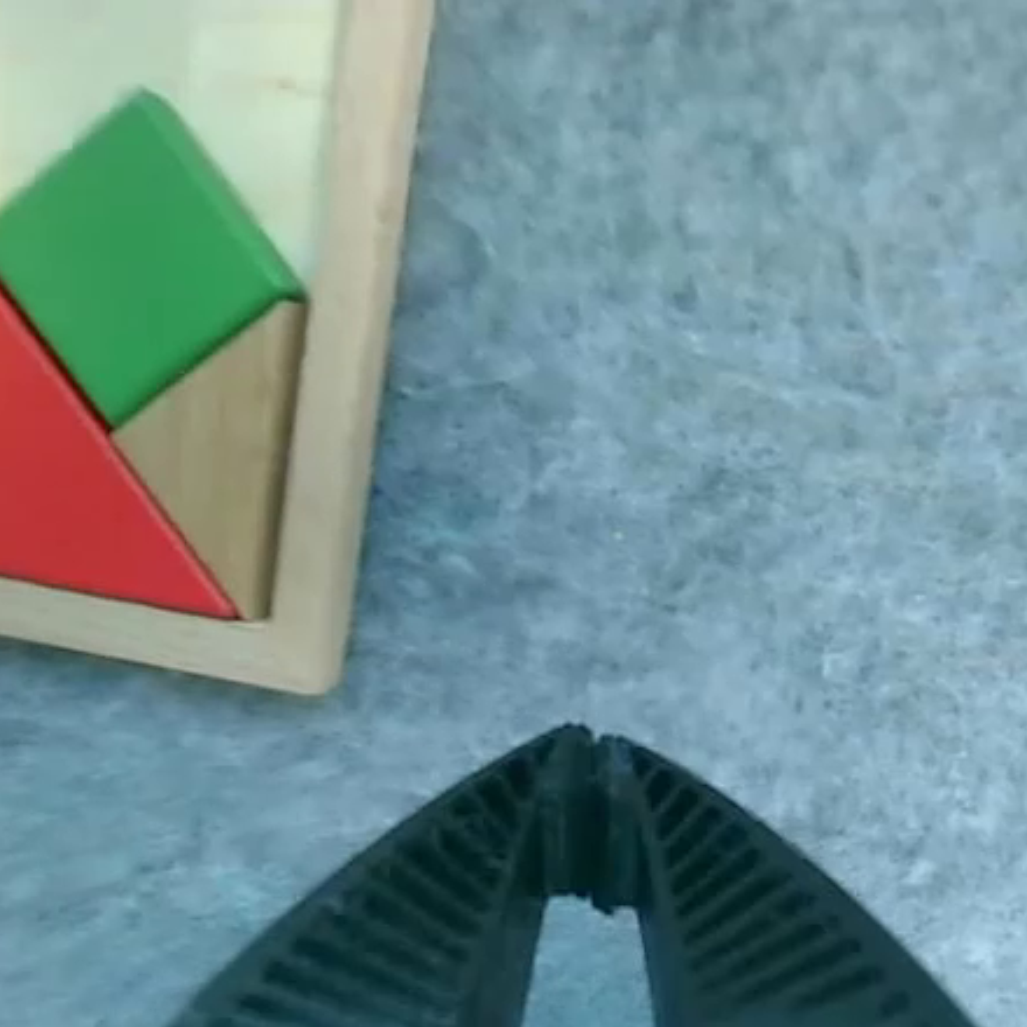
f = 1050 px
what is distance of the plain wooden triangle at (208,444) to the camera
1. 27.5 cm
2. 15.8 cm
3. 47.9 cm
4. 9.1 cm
2. 15.8 cm
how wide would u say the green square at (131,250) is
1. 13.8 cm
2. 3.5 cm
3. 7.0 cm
2. 3.5 cm
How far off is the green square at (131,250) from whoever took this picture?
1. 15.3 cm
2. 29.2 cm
1. 15.3 cm
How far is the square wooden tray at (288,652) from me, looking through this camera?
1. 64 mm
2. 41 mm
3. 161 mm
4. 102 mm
3. 161 mm
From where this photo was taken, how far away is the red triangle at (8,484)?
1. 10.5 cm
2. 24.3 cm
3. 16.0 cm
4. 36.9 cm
3. 16.0 cm
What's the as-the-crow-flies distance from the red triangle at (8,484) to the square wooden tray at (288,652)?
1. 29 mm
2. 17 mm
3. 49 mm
3. 49 mm
